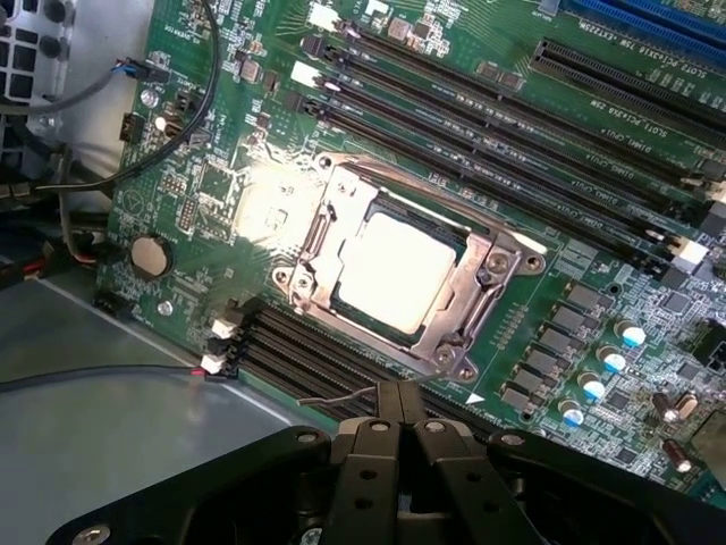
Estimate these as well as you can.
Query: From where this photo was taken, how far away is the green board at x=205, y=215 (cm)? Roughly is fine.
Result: About 21 centimeters.
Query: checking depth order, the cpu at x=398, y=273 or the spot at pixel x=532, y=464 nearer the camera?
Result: Closer: the spot at pixel x=532, y=464
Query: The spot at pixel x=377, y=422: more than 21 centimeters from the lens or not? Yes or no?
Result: no
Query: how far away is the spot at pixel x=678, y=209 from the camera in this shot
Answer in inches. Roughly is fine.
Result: Around 6 inches.
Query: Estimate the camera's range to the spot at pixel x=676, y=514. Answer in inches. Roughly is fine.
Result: About 3 inches.
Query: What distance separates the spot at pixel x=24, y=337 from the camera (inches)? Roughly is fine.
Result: Roughly 8 inches from the viewpoint.
